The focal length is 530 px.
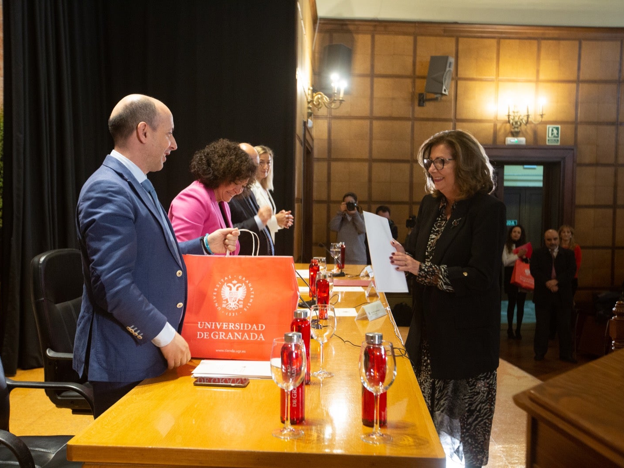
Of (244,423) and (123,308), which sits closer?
(244,423)

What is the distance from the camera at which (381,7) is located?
7215 mm

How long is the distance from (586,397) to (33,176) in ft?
13.1

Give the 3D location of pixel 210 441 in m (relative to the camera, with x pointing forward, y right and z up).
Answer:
(1.06, -0.20, -0.42)

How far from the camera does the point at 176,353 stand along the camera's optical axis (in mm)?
1477

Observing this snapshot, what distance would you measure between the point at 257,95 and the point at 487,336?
3.15m

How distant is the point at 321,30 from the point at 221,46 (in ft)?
10.8

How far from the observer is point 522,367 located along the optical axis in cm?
488

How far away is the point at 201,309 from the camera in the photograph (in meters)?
1.58

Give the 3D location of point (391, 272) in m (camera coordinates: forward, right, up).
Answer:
(2.11, 0.31, -0.15)

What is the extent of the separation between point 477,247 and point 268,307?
0.83 meters

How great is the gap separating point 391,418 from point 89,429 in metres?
0.66

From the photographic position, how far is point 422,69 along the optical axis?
746 cm

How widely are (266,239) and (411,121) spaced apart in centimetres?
493

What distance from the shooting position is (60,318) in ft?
6.90

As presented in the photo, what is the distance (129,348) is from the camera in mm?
1433

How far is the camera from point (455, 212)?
2.03 metres

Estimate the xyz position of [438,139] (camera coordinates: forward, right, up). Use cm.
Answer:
(208, 50, 37)

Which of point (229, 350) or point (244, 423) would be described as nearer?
point (244, 423)

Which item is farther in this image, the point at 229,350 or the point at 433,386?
the point at 433,386

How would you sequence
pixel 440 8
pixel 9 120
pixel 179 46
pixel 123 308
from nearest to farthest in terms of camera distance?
pixel 123 308, pixel 9 120, pixel 179 46, pixel 440 8

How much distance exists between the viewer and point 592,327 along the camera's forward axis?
545 cm

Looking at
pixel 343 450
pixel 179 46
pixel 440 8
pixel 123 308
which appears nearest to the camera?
pixel 343 450
